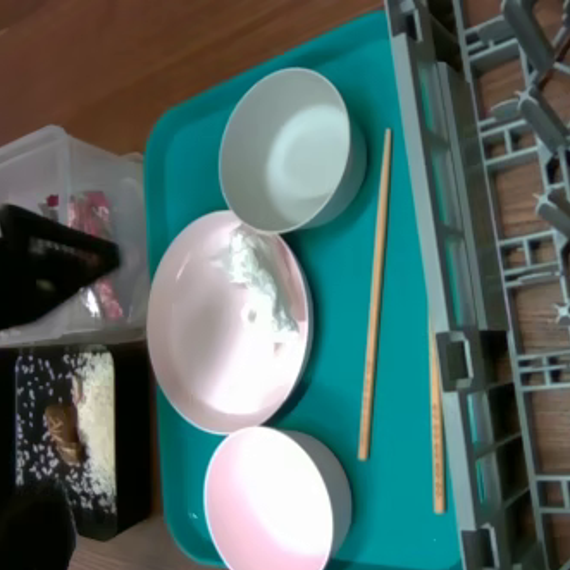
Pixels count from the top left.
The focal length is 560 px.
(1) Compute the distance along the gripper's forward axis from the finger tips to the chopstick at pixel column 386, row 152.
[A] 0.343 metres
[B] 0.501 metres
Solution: [A]
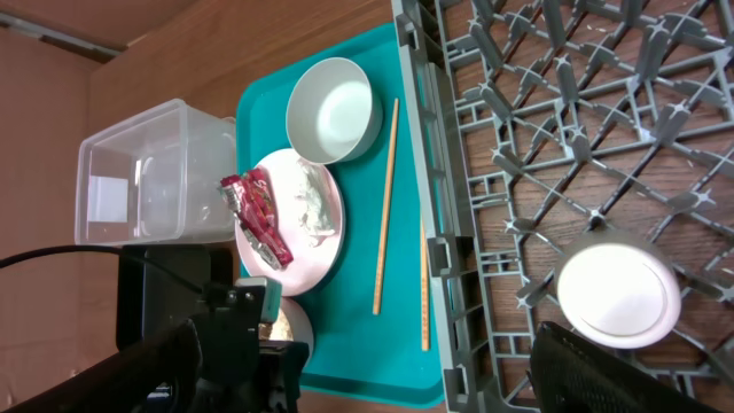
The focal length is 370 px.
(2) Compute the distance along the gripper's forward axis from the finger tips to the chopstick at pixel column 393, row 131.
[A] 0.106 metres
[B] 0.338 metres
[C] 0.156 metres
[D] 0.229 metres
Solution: [B]
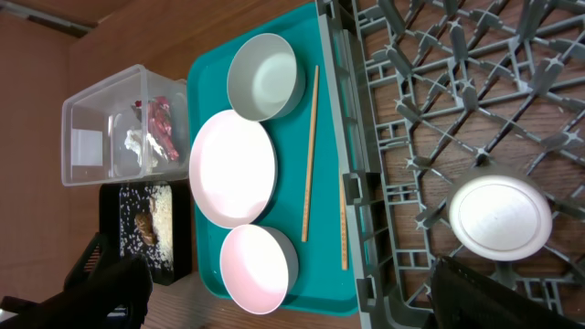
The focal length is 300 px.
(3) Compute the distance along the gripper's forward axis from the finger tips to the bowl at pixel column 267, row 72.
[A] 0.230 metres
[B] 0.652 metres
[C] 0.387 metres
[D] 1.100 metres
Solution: [C]
